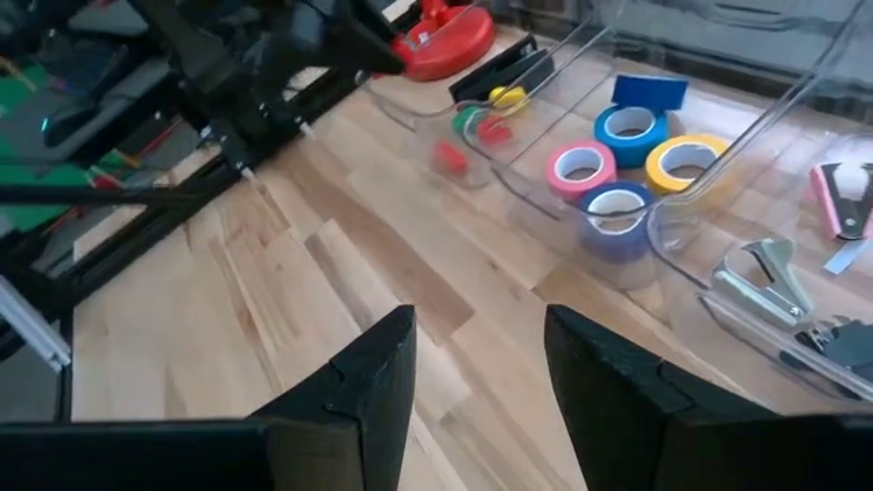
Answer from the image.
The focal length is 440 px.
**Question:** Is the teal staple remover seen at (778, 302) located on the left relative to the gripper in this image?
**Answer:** No

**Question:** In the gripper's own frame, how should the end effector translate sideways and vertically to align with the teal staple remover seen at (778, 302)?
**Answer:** 7.9in to the right, then 3.0in down

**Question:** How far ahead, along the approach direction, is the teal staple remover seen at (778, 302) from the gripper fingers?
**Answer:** About 5.9in

